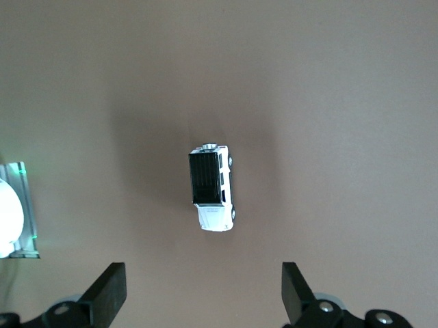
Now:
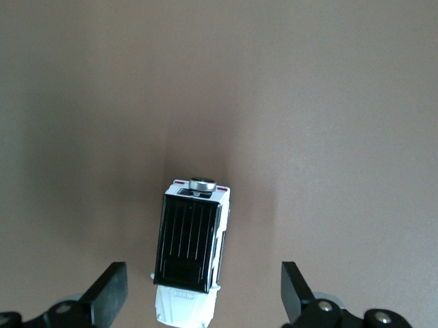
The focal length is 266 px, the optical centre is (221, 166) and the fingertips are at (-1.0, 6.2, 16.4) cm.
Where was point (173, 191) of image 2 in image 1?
[194, 152]
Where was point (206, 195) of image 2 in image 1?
[211, 150]
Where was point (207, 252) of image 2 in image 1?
[216, 181]
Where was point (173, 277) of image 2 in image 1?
[201, 197]
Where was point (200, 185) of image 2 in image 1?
[208, 146]
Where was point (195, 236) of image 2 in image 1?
[208, 173]
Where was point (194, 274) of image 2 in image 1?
[212, 194]
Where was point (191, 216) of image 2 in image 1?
[204, 162]
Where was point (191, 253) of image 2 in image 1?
[208, 183]
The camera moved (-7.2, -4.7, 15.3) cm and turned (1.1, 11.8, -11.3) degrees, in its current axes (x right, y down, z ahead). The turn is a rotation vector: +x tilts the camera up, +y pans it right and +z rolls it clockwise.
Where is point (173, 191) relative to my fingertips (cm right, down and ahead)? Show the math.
Same point in image 1: (194, 152)
Lens distortion: small
Corrected for the turn = (194, 152) rotated by (-1.1, -11.8, 11.3) degrees = (140, 146)
Disparity in y = 146 − 191 = -45 px
Pixels from centre = 146 − 166 = -20 px
Depth = (focal length × move down − pixels from centre × move ahead) ÷ disparity = (266 × (-4.7) − (-20) × 15.3) ÷ (-45) = (-1250.2 − (-306)) ÷ (-45) = -944.2 ÷ (-45) = 21.0 cm
Right of the camera = (x − centre x) × depth ÷ focal length = (173 − 221) × 21.0 ÷ 266 = -3.8 cm
Down from the camera = (y − centre y) × depth ÷ focal length = (191 − 166) × 21.0 ÷ 266 = 2.0 cm
Offset = (right, down, depth) − fingertips = (-3.8, 2.0, 21.0) − (-1.0, 6.2, 16.4) = (-2.8, -4.2, 4.6) cm
Between the fingers? no
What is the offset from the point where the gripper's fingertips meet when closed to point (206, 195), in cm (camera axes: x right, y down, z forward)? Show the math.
Same point in image 1: (211, 150)
Lens distortion: small
Corrected for the turn = (211, 150) rotated by (-1.1, -11.8, 11.3) degrees = (158, 148)
Disparity in x = 158 − 206 = -48 px
Pixels from centre = 158 − 221 = -63 px
Depth = (focal length × move right − pixels from centre × move ahead) ÷ disparity = (266 × (-7.2) − (-63) × 15.3) ÷ (-48) = (-1915.2 − (-963.9)) ÷ (-48) = -951.3 ÷ (-48) = 19.8 cm
Right of the camera = (x − centre x) × depth ÷ focal length = (206 − 221) × 19.8 ÷ 266 = -1.1 cm
Down from the camera = (y − centre y) × depth ÷ focal length = (195 − 166) × 19.8 ÷ 266 = 2.2 cm
Offset = (right, down, depth) − fingertips = (-1.1, 2.2, 19.8) − (-1.0, 6.2, 16.4) = (-0.1, -4.0, 3.4) cm
Between the fingers? no
